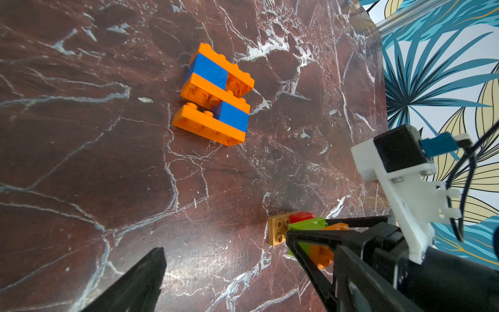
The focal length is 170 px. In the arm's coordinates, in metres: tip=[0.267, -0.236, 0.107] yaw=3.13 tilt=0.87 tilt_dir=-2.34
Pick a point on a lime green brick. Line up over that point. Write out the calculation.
Lime green brick: at (312, 224)
Going straight down, the gripper lands at: (187, 222)
Error right in the image ≈ 0.136 m
Error up in the image ≈ -0.014 m
Image right, in the arm's axes = (cos(yaw), sin(yaw)) = (cos(3.13), sin(3.13)) = (-1.000, 0.012)
Image up, in the arm's axes = (-sin(yaw), cos(yaw)) = (-0.012, -1.000)
Move = error right · image right + error up · image up = 0.136 · (-1.000, 0.012) + (-0.014) · (-0.012, -1.000) = (-0.136, 0.016) m
New position = tip + move = (0.267, -0.236) + (-0.136, 0.016) = (0.131, -0.220) m
Distance to move = √((-0.136)² + 0.016²) = 0.137 m
Lined up already (within 0.02 m)? 0.137 ≥ 0.02, so no
